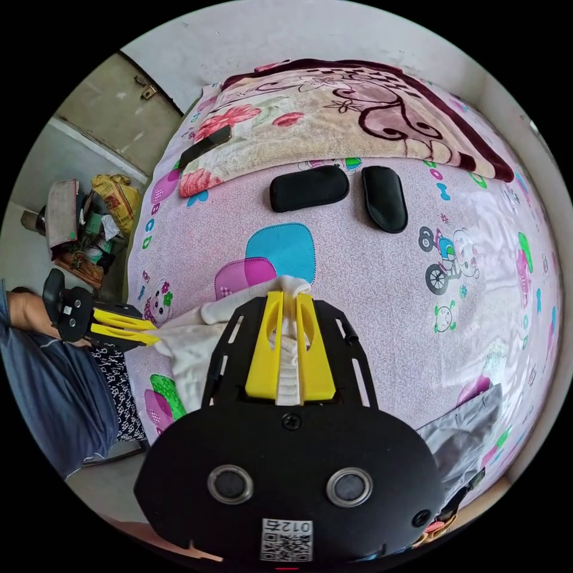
For this image, determine the depth of pixel (202,290). Use centimetres. No need to be exact. Number only.
Answer:
36
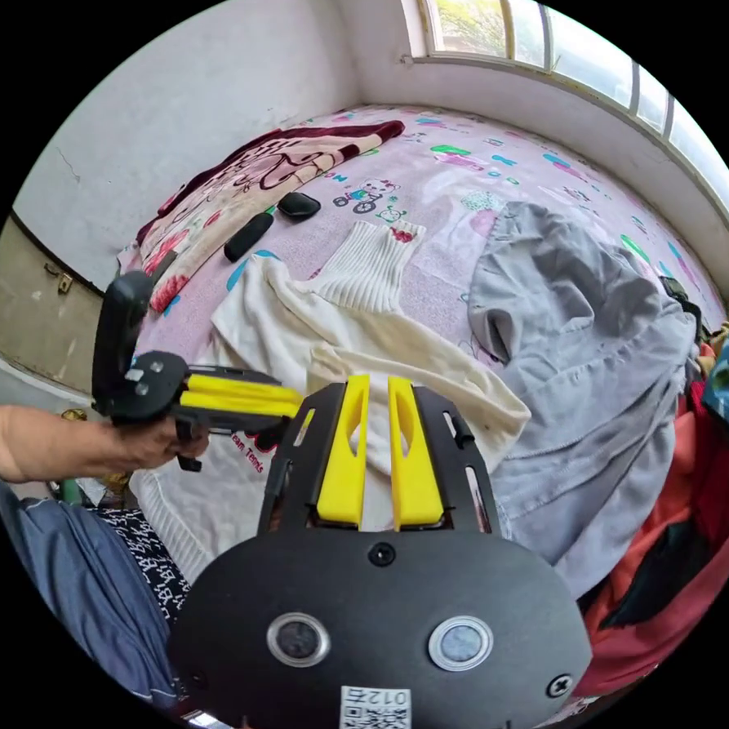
For this image, determine the depth of pixel (581,382). Use centimetres. No need to be exact. Number only.
Answer:
27
